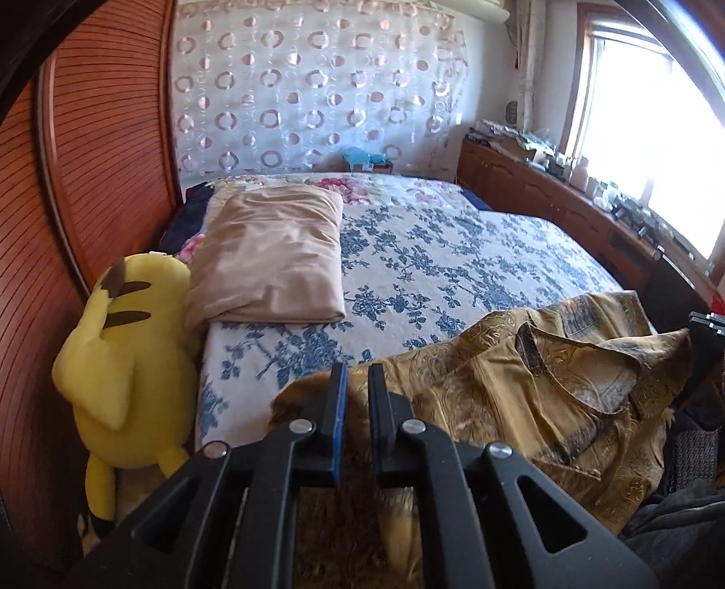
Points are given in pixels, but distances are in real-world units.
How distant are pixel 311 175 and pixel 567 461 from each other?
1497 millimetres

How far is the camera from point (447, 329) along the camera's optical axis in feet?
0.849

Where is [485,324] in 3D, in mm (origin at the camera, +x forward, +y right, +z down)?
(208, 101, 19)

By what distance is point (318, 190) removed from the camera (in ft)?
1.220

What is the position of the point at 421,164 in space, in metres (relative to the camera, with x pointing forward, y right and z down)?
(2.082, 0.514, -1.134)

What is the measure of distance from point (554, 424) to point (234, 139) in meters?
2.194

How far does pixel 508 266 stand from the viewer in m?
0.362

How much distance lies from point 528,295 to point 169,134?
1303 mm

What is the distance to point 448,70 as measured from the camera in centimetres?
153.2

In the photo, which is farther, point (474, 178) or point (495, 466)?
point (474, 178)

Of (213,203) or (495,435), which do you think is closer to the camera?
(495,435)

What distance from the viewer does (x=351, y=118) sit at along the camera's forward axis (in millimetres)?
1744

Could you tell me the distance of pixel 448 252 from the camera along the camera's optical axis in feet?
1.207

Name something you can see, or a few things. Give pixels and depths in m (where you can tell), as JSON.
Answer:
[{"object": "yellow plush toy", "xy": [127, 363], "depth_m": 0.262}, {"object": "bed", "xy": [453, 254], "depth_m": 0.365}, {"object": "folded beige cloth", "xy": [272, 254], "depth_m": 0.265}, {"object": "golden-brown patterned shirt", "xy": [535, 385], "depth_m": 0.167}, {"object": "wooden wardrobe", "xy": [91, 181]}]

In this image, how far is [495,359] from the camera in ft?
0.578

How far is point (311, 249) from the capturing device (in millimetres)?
281

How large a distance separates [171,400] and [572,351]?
0.462 m

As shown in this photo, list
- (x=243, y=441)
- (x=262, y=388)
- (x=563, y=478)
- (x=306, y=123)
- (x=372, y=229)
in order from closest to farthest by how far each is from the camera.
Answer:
(x=563, y=478), (x=243, y=441), (x=262, y=388), (x=372, y=229), (x=306, y=123)
